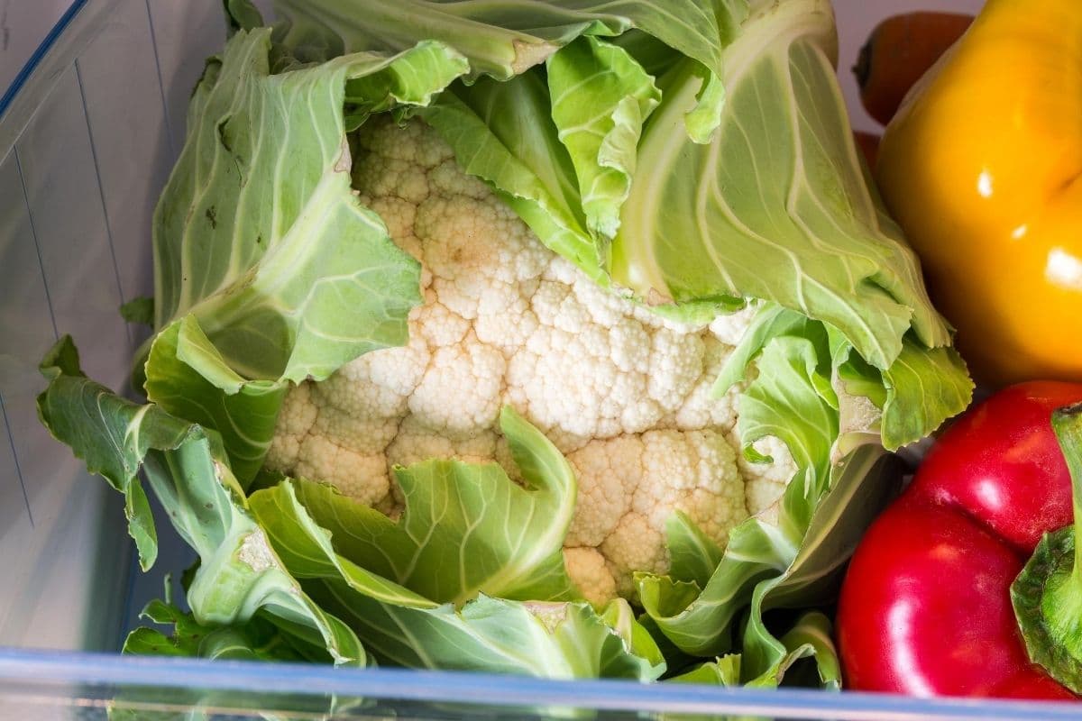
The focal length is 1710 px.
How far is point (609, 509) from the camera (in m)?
0.467
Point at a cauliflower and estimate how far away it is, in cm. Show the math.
Location: (531, 369)
Edge pixels: (353, 178), (747, 515)
Size in the image = sqrt((747 - 353)**2 + (515 - 178)**2) = 518 px
True size ~ 14.0 cm
Distance = focal length * true size / size in the image = 1710 * 14.0 / 518 = 46.2 cm
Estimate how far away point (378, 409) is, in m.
0.460
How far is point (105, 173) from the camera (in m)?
0.509
